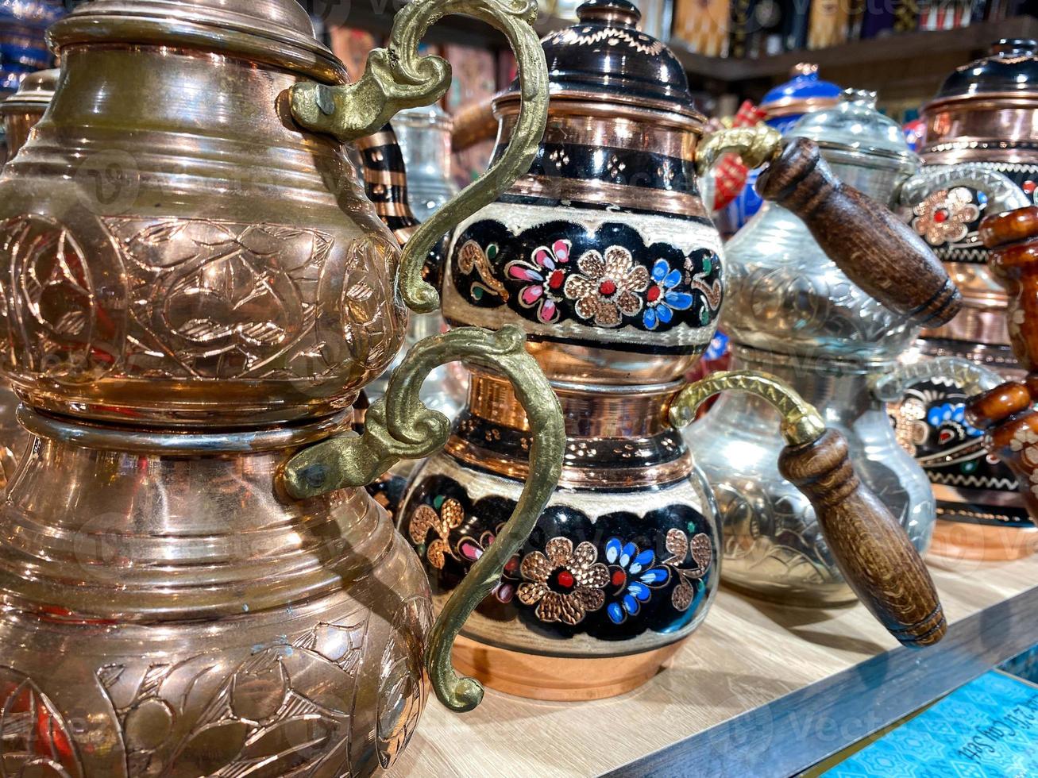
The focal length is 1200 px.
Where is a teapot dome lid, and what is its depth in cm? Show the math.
Position in the image: (855, 132)
Edge pixels: (800, 117), (915, 154)
Span in pixels = √((915 − 800)² + (154 − 117)²) = 121 px
Actual span ≈ 7.1 cm
Depth = focal length × actual span / span in pixels = 1200 × 7.1 / 121 = 70.4 cm
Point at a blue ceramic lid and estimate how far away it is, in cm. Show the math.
Position in the image: (800, 94)
Edge pixels: (761, 105), (835, 84)
Span in pixels = √((835 − 761)² + (105 − 84)²) = 77 px
Actual span ≈ 6.4 cm
Depth = focal length × actual span / span in pixels = 1200 × 6.4 / 77 = 99.7 cm
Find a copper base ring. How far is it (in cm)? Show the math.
Position in the image: (558, 672)
Edge pixels: (455, 667), (665, 667)
Span in pixels = 665 − 455 = 210 px
Actual span ≈ 10.4 cm
Depth = focal length × actual span / span in pixels = 1200 × 10.4 / 210 = 59.4 cm
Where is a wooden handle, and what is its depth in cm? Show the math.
Position in the image: (866, 541)
Edge pixels: (804, 444), (932, 641)
Span in pixels = √((932 − 804)² + (641 − 444)²) = 235 px
Actual span ≈ 11.6 cm
Depth = focal length × actual span / span in pixels = 1200 × 11.6 / 235 = 59.2 cm
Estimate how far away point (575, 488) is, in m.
0.58
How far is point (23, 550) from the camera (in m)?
0.44
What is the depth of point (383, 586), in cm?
48.0
